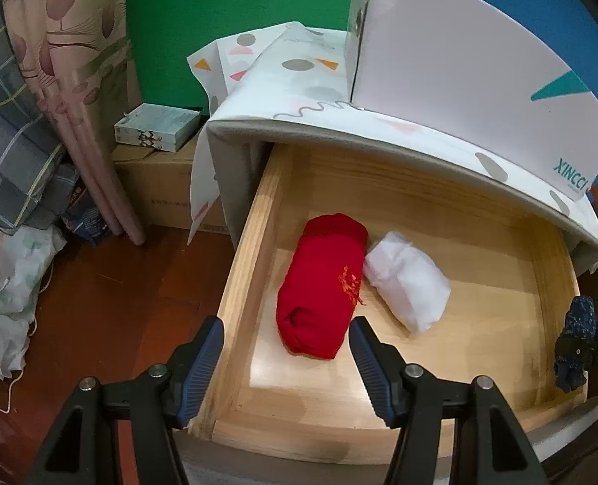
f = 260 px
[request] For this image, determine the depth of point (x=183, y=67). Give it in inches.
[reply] ~17.2 in
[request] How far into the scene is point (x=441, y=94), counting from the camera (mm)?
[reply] ~137 mm
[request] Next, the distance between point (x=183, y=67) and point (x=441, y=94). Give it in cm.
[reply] ~55.2 cm
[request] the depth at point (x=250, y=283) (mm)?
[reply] ~162 mm
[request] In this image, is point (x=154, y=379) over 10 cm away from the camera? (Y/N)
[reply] N
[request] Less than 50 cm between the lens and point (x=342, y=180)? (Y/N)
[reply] Y
